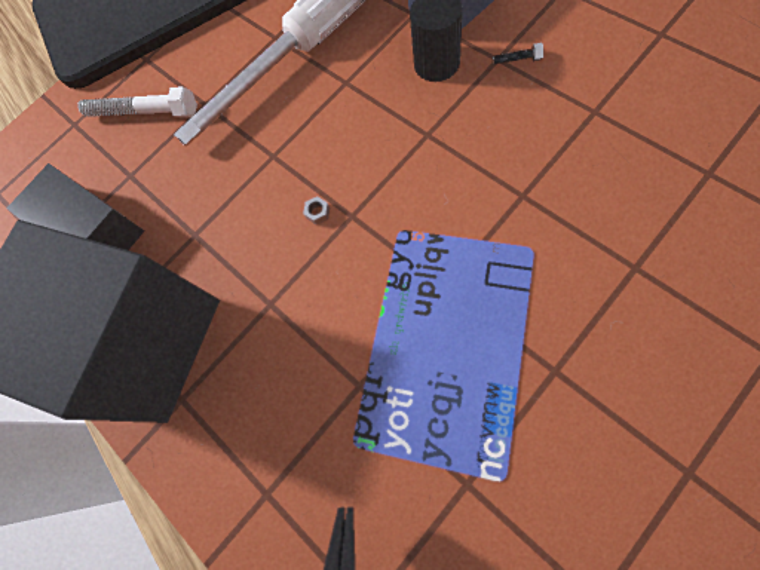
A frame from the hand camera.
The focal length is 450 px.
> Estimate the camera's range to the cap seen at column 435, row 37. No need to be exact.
Roughly 18 centimetres
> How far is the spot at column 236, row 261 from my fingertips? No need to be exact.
Roughly 11 centimetres
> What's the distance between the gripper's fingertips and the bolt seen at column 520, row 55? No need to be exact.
Roughly 20 centimetres
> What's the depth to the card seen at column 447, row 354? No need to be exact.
Roughly 16 centimetres
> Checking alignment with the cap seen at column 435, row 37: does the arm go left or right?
Right
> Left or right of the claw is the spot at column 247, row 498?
Left
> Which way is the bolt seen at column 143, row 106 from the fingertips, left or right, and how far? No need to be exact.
10 centimetres to the left
